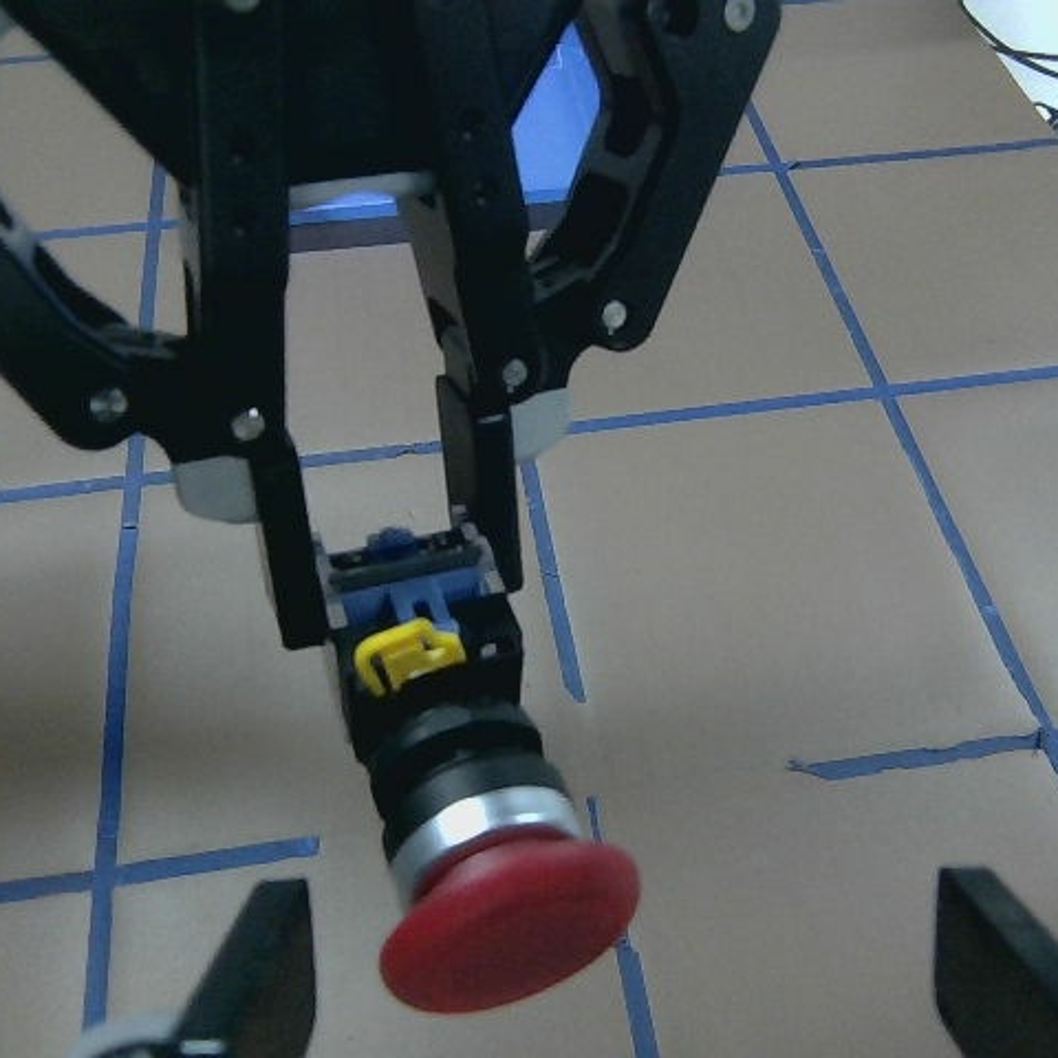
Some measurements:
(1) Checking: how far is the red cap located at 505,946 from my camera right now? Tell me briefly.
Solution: That's 16.4 centimeters.
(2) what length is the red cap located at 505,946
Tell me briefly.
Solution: Around 4.4 centimeters long.
